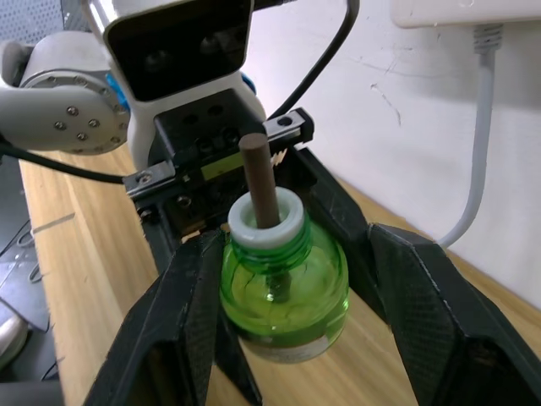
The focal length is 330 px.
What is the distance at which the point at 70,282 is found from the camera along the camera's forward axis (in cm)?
28.7

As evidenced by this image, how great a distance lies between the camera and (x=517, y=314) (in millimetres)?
229

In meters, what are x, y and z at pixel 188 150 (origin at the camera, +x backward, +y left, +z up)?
(-0.116, 0.029, 0.018)

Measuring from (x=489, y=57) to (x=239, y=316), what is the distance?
18.2 cm

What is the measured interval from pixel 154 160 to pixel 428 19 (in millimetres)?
159

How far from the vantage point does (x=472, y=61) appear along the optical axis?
7.11 inches

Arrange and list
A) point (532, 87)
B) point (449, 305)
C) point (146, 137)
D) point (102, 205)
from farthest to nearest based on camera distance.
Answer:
point (102, 205) → point (532, 87) → point (146, 137) → point (449, 305)

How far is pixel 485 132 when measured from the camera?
196mm

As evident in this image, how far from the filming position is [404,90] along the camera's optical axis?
0.23 m

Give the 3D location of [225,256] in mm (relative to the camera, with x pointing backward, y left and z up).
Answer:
(-100, 14, -16)

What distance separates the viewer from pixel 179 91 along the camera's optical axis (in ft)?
0.41

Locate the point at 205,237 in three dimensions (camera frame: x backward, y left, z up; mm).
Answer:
(-95, 19, -10)

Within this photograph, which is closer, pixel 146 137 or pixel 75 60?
pixel 146 137

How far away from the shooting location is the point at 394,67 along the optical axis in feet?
0.75

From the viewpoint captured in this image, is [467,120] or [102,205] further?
[102,205]

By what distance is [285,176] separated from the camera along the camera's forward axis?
0.14 metres

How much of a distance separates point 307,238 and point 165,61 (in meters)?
0.07

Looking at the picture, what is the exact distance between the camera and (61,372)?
0.759ft

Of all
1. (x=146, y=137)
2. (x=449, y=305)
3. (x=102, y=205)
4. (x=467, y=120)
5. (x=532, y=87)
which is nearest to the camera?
(x=449, y=305)

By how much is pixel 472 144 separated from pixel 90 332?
0.30 meters

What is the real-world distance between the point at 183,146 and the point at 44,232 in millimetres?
307

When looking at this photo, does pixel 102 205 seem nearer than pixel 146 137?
No

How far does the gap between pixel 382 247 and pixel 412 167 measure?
0.625 feet
